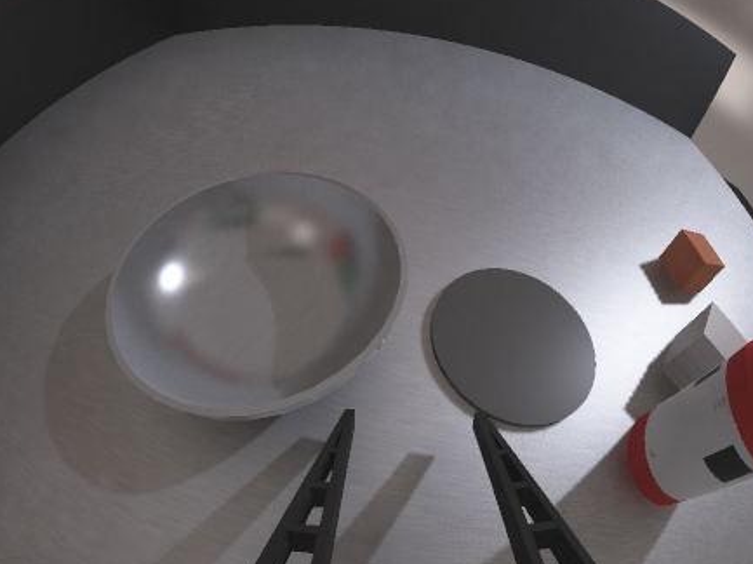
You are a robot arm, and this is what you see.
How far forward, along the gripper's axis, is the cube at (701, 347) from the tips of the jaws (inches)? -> 1.0
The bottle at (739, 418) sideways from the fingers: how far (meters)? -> right 0.128
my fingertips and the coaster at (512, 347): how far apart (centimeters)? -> 7.1
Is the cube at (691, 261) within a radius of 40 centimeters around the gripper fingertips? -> yes
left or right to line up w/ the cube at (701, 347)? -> right
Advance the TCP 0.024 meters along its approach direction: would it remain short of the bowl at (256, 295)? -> yes
